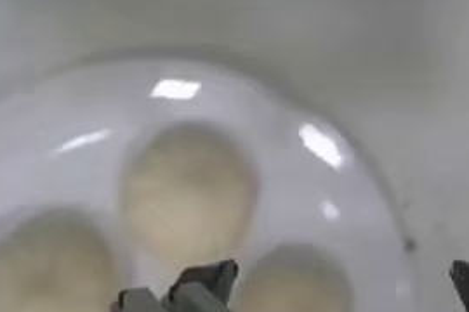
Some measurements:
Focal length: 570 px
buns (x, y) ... (184,193)
